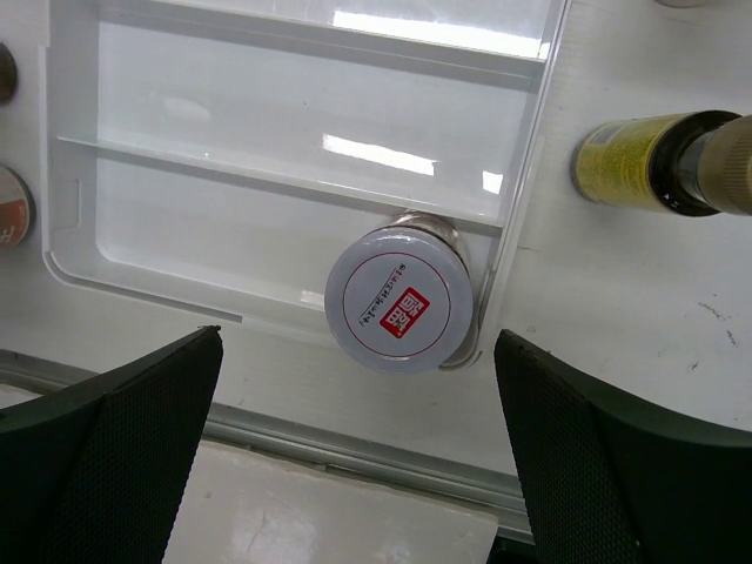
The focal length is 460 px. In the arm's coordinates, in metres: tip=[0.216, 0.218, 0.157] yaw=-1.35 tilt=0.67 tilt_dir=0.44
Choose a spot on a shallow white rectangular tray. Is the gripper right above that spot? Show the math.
Shallow white rectangular tray: pixel (233, 140)
Spot straight below the gripper: (378, 305)
Error right in the picture: about -0.108 m
Error up in the picture: about 0.073 m
Picture right, in the arm's axes = (cos(yaw), sin(yaw)) = (cos(-1.35), sin(-1.35)) = (0.219, -0.976)
Picture up, in the arm's axes = (-sin(yaw), cos(yaw)) = (0.976, 0.219)
Move = error right * picture right + error up * picture up = -0.108 * (0.219, -0.976) + 0.073 * (0.976, 0.219) = (0.048, 0.121) m
New position = tip + move = (0.216, 0.218) + (0.048, 0.121) = (0.264, 0.339) m
Length of the move = sqrt(0.048^2 + 0.121^2) = 0.130 m
Lined up (within 0.02 m)? 0.130 >= 0.02, so no
